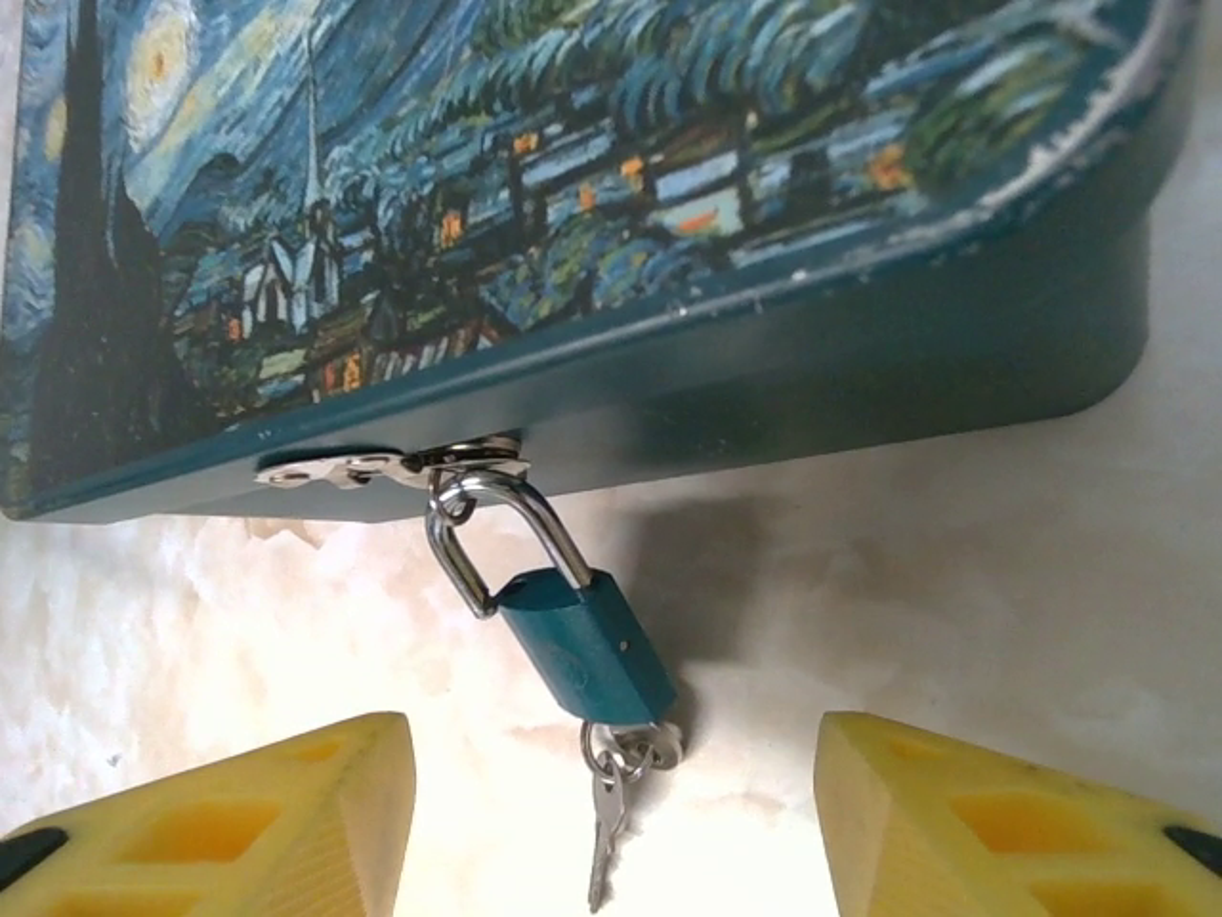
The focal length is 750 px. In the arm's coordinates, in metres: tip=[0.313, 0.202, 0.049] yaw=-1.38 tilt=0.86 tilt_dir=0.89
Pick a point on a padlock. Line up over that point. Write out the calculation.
Padlock: at (583, 639)
Going straight down, the gripper lands at: (754, 711)
Offset right in the picture ≈ -0.015 m
Offset up in the picture ≈ 0.012 m
Picture right, in the arm's axes = (cos(yaw), sin(yaw)) = (cos(-1.38), sin(-1.38)) = (0.190, -0.982)
Picture up, in the arm's axes = (-sin(yaw), cos(yaw)) = (0.982, 0.190)
Move = offset right × picture right + offset up × picture up = -0.015 × (0.190, -0.982) + 0.012 × (0.982, 0.190) = (0.009, 0.017) m
New position = tip + move = (0.313, 0.202) + (0.009, 0.017) = (0.322, 0.219) m
Distance to move = √(0.009² + 0.017²) = 0.019 m
Lined up to begin with (within 0.02 m)? 0.019 < 0.02, so yes
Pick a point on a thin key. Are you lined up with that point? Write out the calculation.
Thin key: at (608, 784)
Going straight down, the gripper lands at: (754, 711)
Offset right in the picture ≈ -0.030 m
Offset up in the picture ≈ -0.016 m
Picture right, in the arm's axes = (cos(yaw), sin(yaw)) = (cos(-1.38), sin(-1.38)) = (0.190, -0.982)
Picture up, in the arm's axes = (-sin(yaw), cos(yaw)) = (0.982, 0.190)
Move = offset right × picture right + offset up × picture up = -0.030 × (0.190, -0.982) + (-0.016) × (0.982, 0.190) = (-0.021, 0.026) m
New position = tip + move = (0.313, 0.202) + (-0.021, 0.026) = (0.292, 0.228) m
Distance to move = √((-0.021)² + 0.026²) = 0.033 m
Lined up (within 0.02 m)? 0.033 ≥ 0.02, so no
